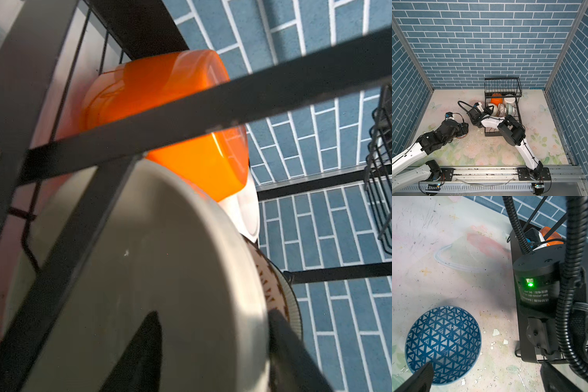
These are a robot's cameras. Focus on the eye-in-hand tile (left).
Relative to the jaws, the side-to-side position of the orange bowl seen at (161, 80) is 30 millimeters left.
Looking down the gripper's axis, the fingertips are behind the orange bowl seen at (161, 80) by 106 millimeters.
